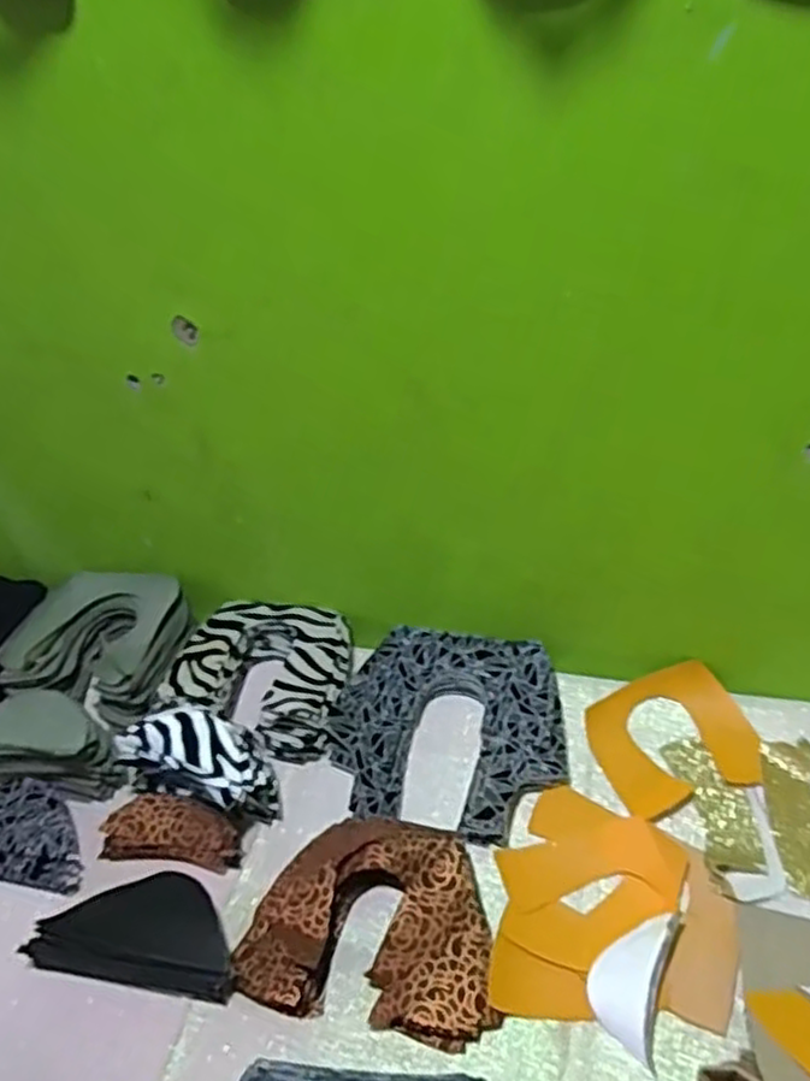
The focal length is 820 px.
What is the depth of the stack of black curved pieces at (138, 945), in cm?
60.0
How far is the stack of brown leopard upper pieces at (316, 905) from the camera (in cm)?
58.8
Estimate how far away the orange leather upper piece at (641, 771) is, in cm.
68.5
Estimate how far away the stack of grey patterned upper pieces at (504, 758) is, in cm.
70.4
